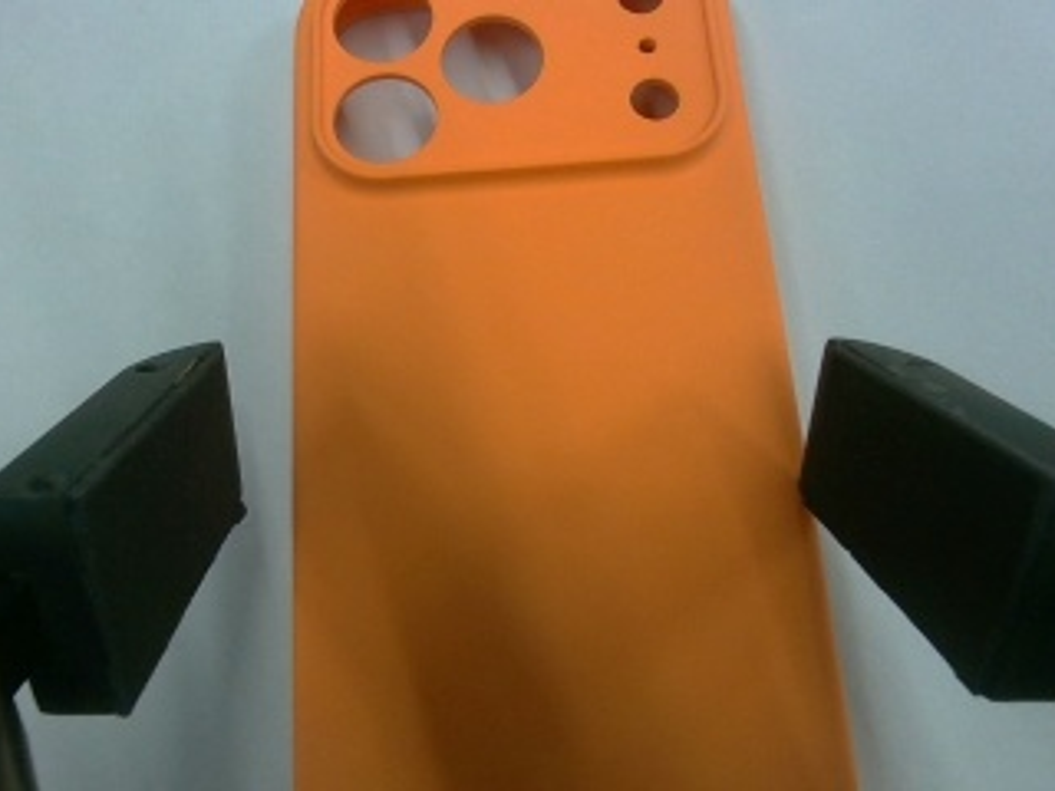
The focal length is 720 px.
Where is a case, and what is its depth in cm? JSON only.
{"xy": [548, 413], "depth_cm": 10.5}
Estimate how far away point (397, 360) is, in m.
0.11
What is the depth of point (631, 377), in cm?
10.6
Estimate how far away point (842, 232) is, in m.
0.12
